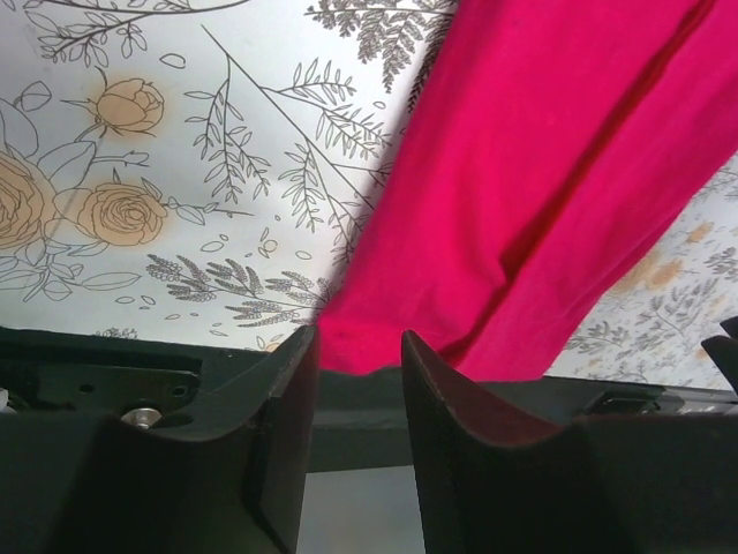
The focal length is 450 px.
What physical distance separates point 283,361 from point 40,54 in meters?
0.107

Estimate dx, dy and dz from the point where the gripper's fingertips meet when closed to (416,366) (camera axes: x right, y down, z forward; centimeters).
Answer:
(1.5, 0.2, -4.3)

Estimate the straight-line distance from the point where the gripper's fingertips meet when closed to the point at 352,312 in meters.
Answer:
0.071

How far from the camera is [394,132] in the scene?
177 millimetres

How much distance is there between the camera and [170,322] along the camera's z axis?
0.199 meters

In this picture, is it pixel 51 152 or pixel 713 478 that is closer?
pixel 713 478

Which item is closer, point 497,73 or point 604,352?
point 497,73

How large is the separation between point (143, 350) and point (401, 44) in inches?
6.63

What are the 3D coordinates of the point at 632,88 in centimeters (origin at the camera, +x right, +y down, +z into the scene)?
(12.0, -8.5, 19.8)

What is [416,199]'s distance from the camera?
187 mm

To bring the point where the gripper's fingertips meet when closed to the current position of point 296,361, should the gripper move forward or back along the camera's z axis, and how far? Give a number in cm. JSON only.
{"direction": "back", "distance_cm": 4.2}

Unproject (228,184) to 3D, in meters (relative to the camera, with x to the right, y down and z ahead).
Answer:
(-0.048, -0.036, 0.166)

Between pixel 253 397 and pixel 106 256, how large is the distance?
0.115 m

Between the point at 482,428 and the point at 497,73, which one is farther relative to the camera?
the point at 497,73

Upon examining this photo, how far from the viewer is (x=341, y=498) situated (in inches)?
15.51

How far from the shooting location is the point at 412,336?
13.2 centimetres

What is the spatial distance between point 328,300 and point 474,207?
8.3 centimetres

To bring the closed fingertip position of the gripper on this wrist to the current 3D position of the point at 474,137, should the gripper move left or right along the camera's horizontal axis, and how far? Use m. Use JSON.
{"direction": "right", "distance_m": 0.048}

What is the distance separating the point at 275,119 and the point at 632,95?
159 millimetres

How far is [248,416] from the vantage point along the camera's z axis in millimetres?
75

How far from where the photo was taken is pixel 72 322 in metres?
0.181

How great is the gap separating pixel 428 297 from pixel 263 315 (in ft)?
0.269

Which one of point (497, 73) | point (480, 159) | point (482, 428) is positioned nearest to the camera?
point (482, 428)

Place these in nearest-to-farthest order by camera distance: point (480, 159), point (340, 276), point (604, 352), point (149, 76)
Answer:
point (149, 76), point (480, 159), point (340, 276), point (604, 352)

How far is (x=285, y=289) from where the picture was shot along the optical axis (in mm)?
210

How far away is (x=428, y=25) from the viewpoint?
0.506 ft

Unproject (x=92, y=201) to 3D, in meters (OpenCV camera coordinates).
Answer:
(-0.091, -0.027, 0.153)
